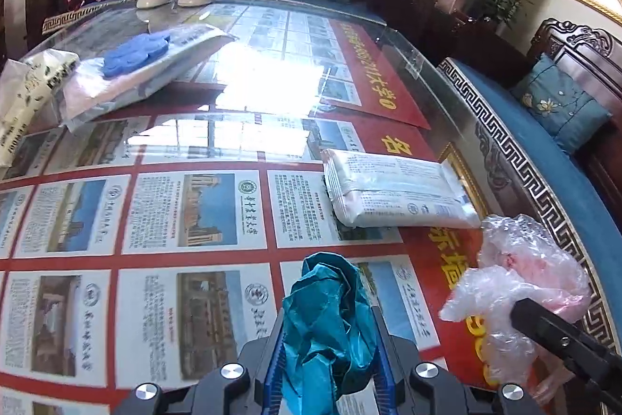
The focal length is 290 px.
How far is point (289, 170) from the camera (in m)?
0.226
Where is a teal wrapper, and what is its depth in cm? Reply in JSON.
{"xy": [331, 337], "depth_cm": 8.7}
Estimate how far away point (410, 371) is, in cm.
7.9
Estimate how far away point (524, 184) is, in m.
0.694
